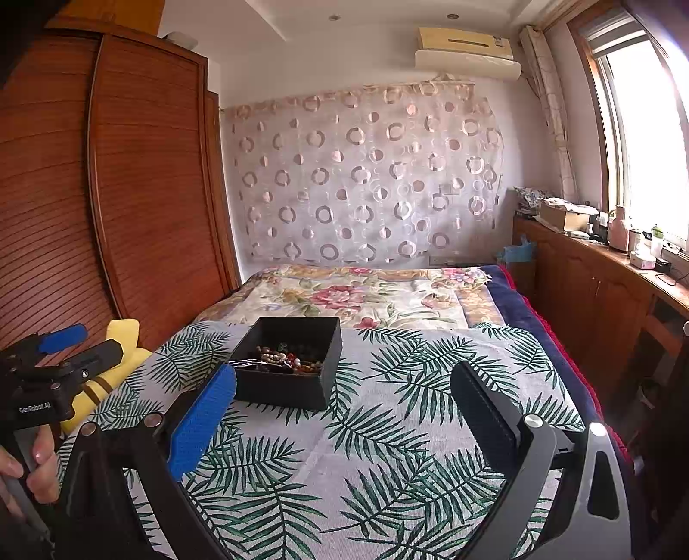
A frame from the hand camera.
Prompt: Estimate how far from the lens the box located at (280, 392) is.
Response: 0.28 metres

Prompt: The surface at (398, 113) and the surface at (496, 306): which of them is farther from the lens?
Response: the surface at (398, 113)

Prompt: distance camera the surface at (313, 492)
Response: 0.19 metres

Prompt: Measure the straight-line distance from the box located at (280, 392) to the surface at (398, 113).
Response: 2.11 metres

Prompt: Report the point-to-point distance between the surface at (482, 178) and the surface at (313, 492).
Response: 2.21 metres

Prompt: Give me the depth of the surface at (294, 253).
Response: 2.30 metres

Prompt: Say which is more distant from the camera: the surface at (475, 268) or the surface at (482, 178).
Response: the surface at (482, 178)

